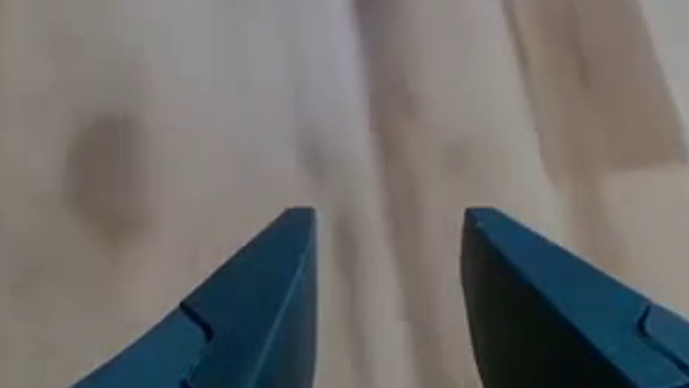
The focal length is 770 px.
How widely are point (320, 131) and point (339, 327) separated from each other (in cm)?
4.8

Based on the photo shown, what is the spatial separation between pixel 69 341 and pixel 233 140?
0.189 feet

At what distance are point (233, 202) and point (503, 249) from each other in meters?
0.101

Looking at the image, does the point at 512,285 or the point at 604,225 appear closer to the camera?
the point at 512,285

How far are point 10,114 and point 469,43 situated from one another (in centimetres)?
11.9

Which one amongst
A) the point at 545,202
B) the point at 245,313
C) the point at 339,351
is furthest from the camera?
the point at 545,202

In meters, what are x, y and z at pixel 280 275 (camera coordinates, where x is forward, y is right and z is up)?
(0.084, -0.007, -0.009)

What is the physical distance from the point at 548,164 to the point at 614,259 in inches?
1.11

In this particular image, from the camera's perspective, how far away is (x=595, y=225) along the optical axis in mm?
198

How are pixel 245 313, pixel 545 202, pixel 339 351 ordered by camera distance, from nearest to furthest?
pixel 245 313 → pixel 339 351 → pixel 545 202

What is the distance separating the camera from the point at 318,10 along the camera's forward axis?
201 mm

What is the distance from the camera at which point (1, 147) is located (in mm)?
174

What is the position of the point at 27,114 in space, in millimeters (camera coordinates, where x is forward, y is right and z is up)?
(177, -74, 19)

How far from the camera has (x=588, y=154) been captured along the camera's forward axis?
204 millimetres

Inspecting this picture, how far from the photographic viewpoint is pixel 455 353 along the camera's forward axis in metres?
0.180

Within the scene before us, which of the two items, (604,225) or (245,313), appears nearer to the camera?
(245,313)

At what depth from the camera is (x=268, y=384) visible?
69mm

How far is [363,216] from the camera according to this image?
18.6cm

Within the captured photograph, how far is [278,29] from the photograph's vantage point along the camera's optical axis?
197mm

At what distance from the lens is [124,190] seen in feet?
0.579

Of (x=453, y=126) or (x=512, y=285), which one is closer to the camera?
(x=512, y=285)

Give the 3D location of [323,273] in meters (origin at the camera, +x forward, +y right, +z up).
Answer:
(0.180, -0.005, -0.018)

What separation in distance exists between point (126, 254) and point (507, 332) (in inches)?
4.21
